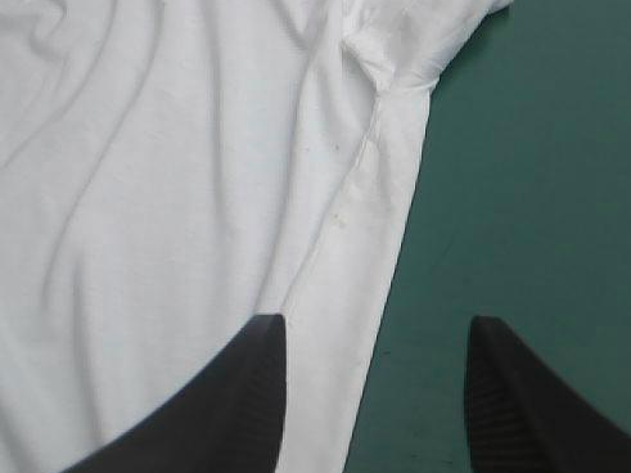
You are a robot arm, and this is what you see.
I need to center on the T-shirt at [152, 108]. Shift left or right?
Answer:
left
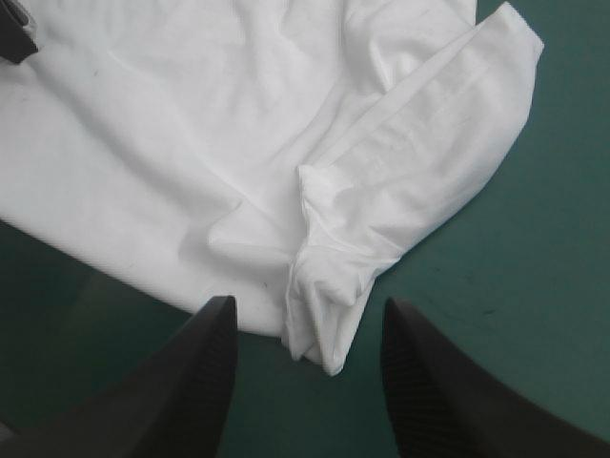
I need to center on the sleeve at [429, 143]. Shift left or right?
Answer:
right
